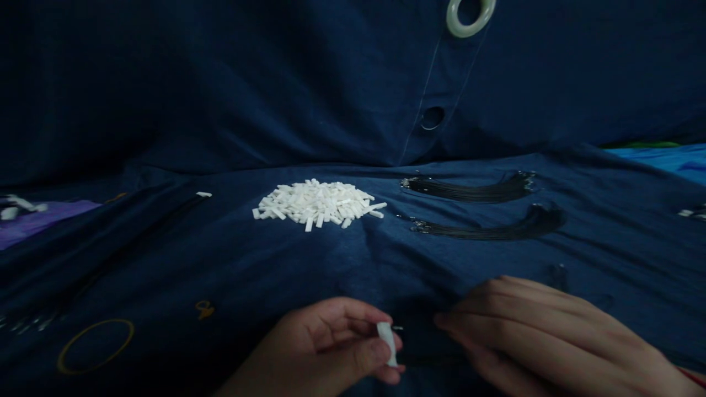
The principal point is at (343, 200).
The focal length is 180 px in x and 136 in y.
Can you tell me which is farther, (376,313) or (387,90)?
(387,90)

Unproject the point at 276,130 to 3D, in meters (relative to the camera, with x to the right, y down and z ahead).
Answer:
(-0.135, -0.188, 0.354)

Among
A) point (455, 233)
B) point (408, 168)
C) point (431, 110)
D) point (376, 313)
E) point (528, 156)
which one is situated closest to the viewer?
point (376, 313)

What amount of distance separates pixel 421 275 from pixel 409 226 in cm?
9.6

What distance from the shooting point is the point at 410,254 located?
23.1 centimetres

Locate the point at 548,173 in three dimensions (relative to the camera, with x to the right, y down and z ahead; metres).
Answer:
(0.471, -0.081, 0.402)

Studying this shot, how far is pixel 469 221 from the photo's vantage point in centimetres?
28.4

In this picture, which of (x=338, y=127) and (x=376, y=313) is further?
(x=338, y=127)

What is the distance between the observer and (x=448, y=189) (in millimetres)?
374

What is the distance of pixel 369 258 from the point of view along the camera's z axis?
9.01 inches

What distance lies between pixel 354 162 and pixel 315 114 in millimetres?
148

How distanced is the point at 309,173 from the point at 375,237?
0.25 meters

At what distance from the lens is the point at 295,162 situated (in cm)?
41.7

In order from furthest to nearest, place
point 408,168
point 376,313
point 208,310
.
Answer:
1. point 408,168
2. point 208,310
3. point 376,313

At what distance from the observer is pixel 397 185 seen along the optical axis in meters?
0.39

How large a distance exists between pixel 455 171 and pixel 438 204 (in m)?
0.17

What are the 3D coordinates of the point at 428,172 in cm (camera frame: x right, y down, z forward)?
(20.1, -8.9, 41.5)

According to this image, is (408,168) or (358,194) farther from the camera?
(408,168)

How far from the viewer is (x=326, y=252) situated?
23.6cm

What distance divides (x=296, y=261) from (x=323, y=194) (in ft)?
0.51

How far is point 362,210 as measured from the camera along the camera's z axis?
0.986ft

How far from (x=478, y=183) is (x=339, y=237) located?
1.174 ft

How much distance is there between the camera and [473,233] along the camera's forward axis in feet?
0.87
